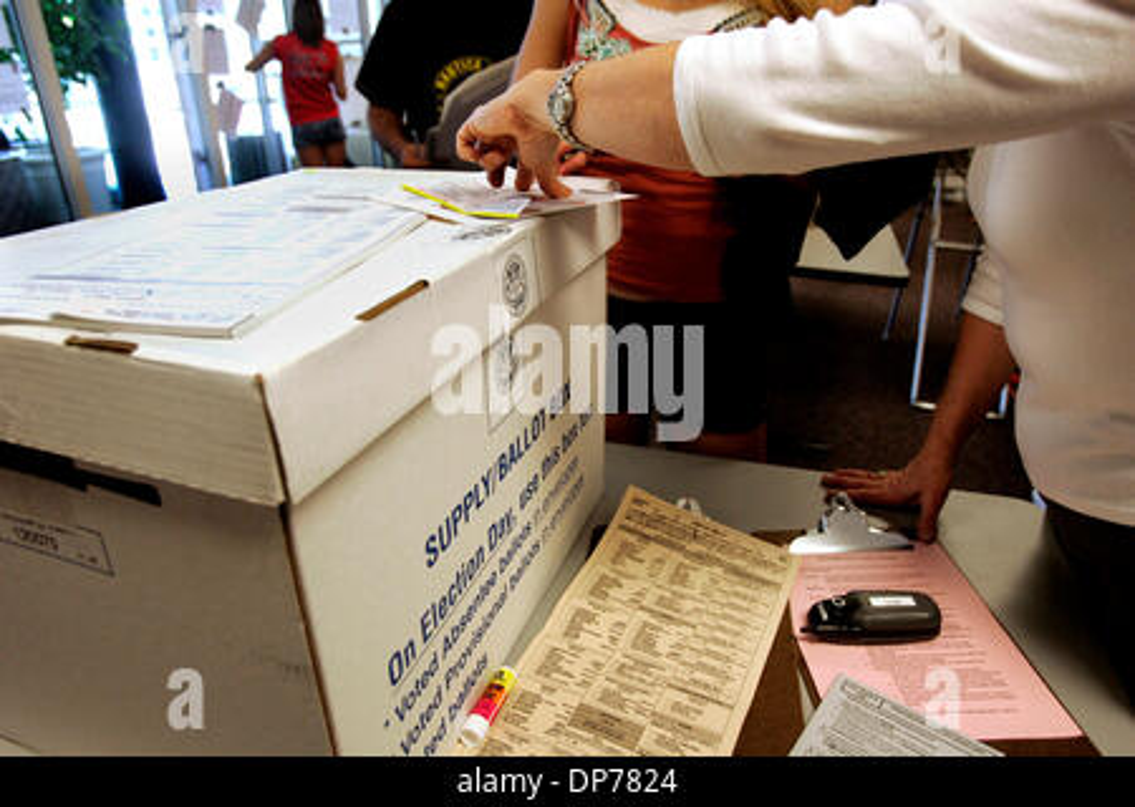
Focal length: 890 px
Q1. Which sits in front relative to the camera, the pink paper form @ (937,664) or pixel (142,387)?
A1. pixel (142,387)

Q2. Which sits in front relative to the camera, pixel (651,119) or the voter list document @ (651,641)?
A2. pixel (651,119)

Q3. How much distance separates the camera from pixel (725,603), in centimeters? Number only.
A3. 74.6

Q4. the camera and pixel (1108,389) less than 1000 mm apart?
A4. yes

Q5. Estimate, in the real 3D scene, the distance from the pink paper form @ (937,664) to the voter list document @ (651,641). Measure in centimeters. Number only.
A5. 22.5

